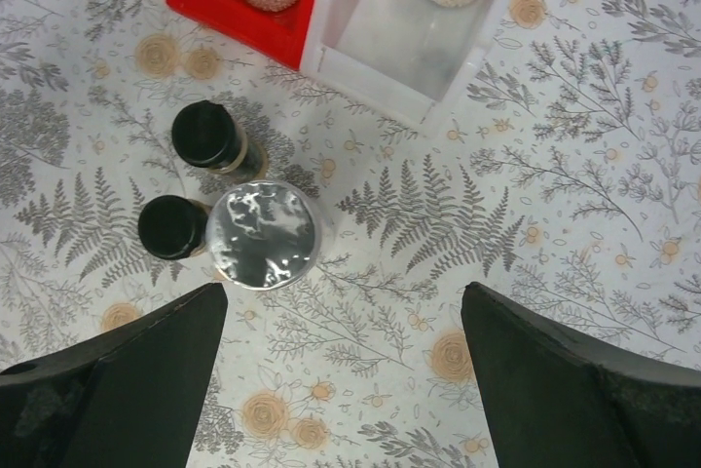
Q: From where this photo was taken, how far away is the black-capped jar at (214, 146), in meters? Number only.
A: 0.258
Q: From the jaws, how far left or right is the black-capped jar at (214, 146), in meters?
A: left 0.079
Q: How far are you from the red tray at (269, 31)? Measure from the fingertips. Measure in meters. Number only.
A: 0.249
